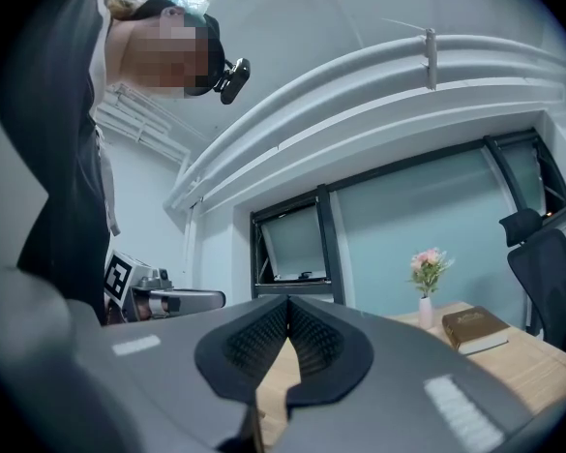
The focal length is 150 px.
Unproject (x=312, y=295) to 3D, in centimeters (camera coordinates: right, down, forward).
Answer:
(24.5, 59.3, 116.3)

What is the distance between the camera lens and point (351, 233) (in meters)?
1.152

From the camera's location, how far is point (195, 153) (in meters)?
2.181

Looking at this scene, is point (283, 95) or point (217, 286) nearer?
point (283, 95)

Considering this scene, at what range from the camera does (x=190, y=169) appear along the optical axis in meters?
1.254

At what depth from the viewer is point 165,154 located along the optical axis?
1.706 metres

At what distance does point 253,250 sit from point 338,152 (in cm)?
128.2

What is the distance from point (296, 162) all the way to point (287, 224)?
67.9 centimetres

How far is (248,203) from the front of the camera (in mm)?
1546

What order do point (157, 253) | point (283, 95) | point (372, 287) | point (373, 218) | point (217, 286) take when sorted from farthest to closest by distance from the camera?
point (157, 253)
point (217, 286)
point (373, 218)
point (372, 287)
point (283, 95)

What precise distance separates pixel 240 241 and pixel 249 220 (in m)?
0.303

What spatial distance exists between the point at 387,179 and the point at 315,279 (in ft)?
3.751

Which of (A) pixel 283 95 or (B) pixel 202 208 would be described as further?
(B) pixel 202 208

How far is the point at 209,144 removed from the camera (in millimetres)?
2129

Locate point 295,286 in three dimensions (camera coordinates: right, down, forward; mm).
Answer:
(112, 541, 1265)

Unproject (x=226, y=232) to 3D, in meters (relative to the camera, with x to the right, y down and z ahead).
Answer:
(-0.612, 0.068, 1.542)

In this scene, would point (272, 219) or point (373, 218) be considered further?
point (272, 219)

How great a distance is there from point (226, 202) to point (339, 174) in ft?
4.209

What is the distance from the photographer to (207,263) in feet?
5.508

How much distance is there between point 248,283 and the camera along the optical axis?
149.0 cm

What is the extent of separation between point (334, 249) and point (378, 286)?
1.503 feet

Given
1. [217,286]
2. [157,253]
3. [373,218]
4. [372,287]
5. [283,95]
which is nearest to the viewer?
[283,95]

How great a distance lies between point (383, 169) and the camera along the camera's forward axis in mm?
1031
